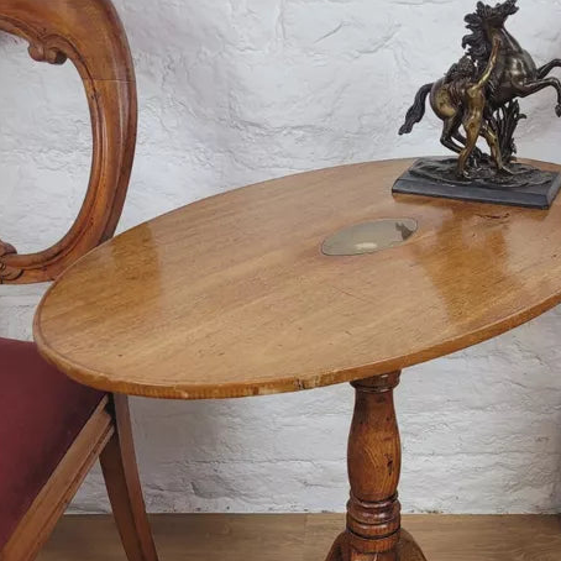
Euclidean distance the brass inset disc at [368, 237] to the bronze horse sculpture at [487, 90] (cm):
22.2
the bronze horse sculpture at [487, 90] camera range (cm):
156.9
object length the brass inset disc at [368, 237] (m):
0.104
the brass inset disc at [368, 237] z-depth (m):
1.506
